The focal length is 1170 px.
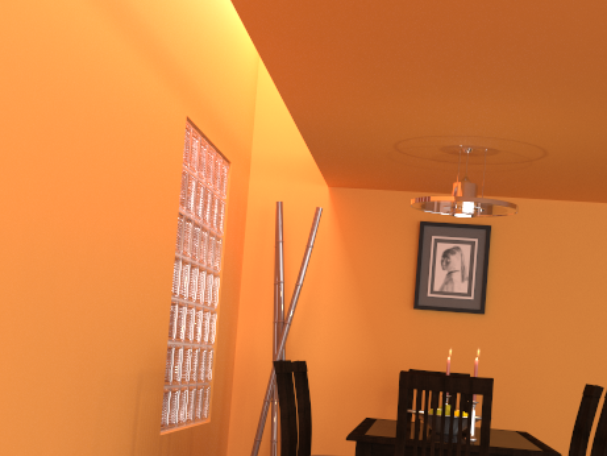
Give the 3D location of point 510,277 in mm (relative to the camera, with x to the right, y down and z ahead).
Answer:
(1054, 256, 6032)

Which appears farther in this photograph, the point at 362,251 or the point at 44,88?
the point at 362,251

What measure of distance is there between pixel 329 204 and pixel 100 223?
2805 millimetres

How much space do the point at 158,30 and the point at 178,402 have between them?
1587 millimetres

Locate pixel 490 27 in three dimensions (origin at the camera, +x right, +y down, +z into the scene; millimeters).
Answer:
(485, -520, 3123)

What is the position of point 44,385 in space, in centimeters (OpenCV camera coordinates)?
(-68, 41, 302)

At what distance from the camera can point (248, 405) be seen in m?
6.09

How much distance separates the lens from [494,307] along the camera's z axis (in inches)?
237

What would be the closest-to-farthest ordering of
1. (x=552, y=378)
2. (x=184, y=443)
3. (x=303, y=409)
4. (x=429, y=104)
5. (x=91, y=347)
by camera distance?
(x=91, y=347) < (x=429, y=104) < (x=303, y=409) < (x=184, y=443) < (x=552, y=378)

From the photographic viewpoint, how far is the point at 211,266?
5343mm

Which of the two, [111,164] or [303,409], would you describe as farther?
[303,409]

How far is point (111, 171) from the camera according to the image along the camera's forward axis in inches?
140

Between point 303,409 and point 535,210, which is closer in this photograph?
point 303,409

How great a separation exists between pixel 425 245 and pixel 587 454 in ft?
4.36

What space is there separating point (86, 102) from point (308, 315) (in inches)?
119

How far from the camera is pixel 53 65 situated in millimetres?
2960

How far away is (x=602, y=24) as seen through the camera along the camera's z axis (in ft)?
9.96

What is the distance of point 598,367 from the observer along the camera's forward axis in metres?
5.94

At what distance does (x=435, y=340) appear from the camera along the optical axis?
6.03m

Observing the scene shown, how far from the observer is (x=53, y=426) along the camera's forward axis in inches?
123

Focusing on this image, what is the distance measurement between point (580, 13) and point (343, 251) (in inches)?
129

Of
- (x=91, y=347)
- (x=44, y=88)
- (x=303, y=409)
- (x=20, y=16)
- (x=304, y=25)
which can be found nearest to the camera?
(x=20, y=16)

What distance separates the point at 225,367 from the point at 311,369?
0.49m
